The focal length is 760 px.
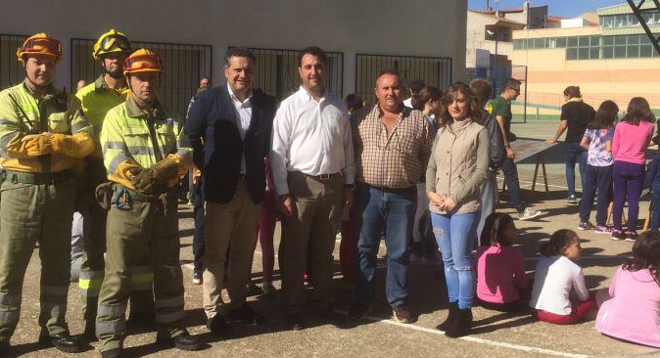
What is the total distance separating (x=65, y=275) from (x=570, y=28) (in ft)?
220

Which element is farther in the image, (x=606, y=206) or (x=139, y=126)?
(x=606, y=206)

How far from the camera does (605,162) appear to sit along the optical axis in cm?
992

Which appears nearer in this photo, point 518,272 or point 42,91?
point 42,91

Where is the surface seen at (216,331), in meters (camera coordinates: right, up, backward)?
(-0.81, -1.09, -5.48)

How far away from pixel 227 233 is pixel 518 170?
12.5m

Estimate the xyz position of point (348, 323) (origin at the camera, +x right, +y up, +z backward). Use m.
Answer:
(0.14, -1.12, -5.92)

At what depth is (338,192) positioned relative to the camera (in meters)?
5.77

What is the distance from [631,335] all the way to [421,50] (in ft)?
39.8

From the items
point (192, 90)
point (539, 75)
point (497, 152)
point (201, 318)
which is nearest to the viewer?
point (201, 318)

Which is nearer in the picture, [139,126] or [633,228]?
[139,126]

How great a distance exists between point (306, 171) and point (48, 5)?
923 centimetres

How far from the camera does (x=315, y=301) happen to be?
5.94 metres

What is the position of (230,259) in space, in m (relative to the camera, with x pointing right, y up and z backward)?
(-0.74, -0.60, -5.68)

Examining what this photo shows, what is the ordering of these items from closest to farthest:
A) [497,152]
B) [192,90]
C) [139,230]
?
[139,230], [497,152], [192,90]

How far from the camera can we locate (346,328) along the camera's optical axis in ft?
19.1

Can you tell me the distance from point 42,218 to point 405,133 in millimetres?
2661

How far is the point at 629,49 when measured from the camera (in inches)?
2478

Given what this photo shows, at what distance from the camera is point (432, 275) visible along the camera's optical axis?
7483 mm

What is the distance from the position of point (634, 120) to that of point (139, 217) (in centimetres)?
668

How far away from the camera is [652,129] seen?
920cm

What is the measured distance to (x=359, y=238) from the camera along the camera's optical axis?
605cm

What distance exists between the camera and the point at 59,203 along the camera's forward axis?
4953mm
